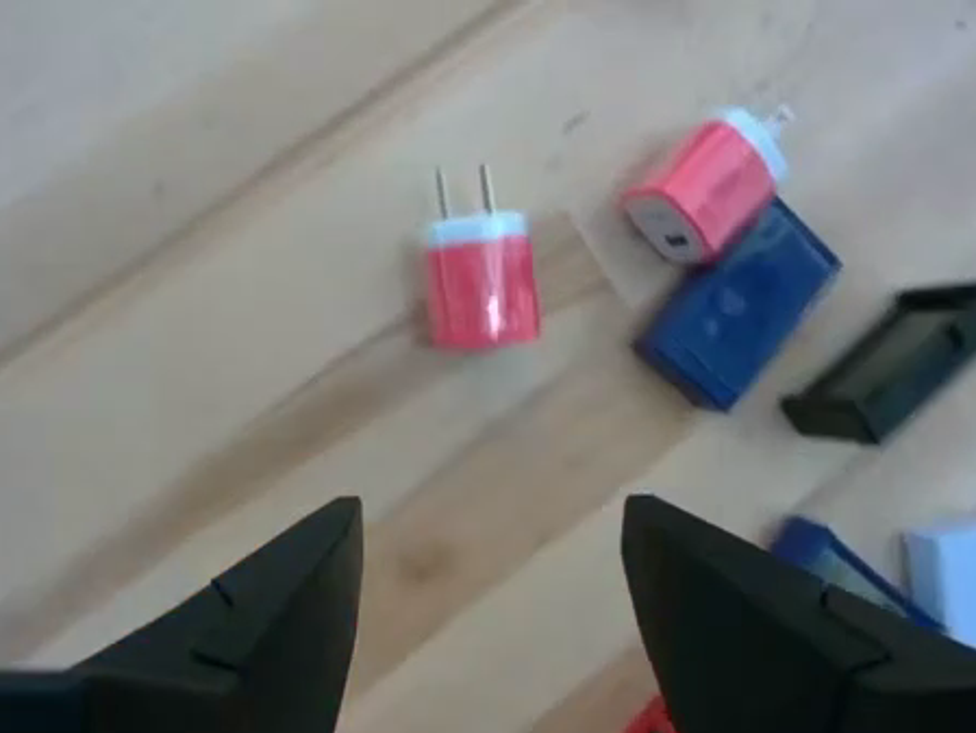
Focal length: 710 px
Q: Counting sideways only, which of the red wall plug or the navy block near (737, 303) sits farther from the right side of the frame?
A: The red wall plug
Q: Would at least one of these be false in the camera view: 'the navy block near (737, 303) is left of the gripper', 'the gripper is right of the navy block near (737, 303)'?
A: Yes
